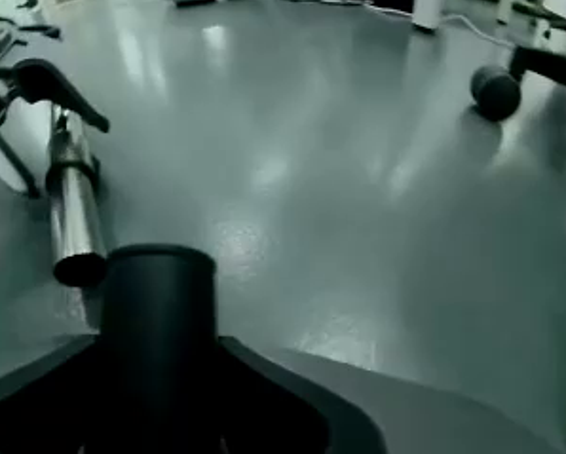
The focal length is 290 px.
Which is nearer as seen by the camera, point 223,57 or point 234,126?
point 234,126

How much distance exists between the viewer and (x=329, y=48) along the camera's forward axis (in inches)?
22.28

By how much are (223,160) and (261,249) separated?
12.6 cm

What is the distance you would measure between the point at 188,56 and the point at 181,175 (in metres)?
0.39

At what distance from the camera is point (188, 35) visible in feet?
2.08

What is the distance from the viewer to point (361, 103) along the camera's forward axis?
41.1 centimetres

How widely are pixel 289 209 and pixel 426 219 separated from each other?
125 millimetres

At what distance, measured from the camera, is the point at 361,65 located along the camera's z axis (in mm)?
509

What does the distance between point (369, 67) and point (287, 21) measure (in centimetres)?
36.4

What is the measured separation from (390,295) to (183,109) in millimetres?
352

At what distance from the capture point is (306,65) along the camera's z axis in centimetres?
49.7

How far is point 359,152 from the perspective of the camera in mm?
334

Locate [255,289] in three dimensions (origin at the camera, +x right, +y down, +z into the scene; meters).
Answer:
(-0.019, 0.048, 0.223)

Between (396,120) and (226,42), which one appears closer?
(396,120)

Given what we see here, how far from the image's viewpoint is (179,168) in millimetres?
304

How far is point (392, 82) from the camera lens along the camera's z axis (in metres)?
0.47

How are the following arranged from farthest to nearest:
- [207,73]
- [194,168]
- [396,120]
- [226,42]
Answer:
[226,42] > [207,73] > [396,120] > [194,168]

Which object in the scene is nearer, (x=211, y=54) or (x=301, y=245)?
(x=301, y=245)

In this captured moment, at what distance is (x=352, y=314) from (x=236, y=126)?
26.2 centimetres

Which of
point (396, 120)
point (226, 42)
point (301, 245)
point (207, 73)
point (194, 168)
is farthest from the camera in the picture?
point (226, 42)

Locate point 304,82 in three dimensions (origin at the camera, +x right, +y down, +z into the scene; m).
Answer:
(0.046, -0.225, 0.447)

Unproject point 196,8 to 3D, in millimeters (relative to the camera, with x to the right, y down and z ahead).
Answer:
(-253, -814, 876)

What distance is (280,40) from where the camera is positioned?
59.2 centimetres
